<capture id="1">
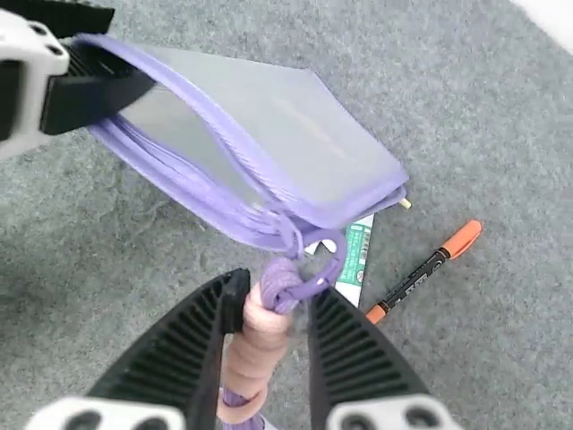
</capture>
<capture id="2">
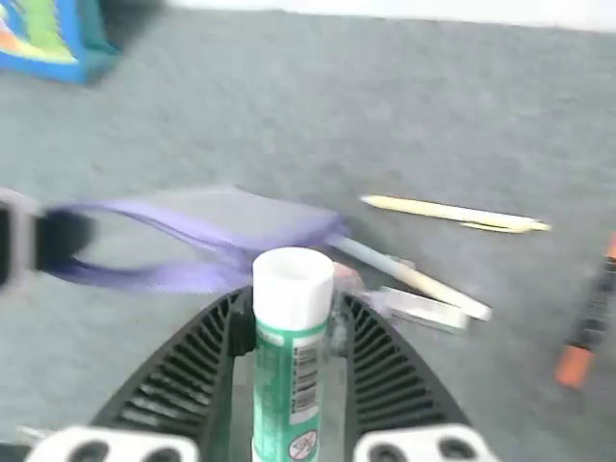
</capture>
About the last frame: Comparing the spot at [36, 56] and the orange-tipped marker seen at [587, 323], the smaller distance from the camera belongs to the orange-tipped marker seen at [587, 323].
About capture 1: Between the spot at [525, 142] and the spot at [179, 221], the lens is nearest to the spot at [179, 221].
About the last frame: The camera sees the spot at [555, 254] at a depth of 330 millimetres.
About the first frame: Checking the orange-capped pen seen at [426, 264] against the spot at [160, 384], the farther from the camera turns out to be the orange-capped pen seen at [426, 264].
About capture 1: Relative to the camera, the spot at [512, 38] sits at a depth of 395 millimetres.
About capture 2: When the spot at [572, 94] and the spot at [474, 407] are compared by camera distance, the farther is the spot at [572, 94].
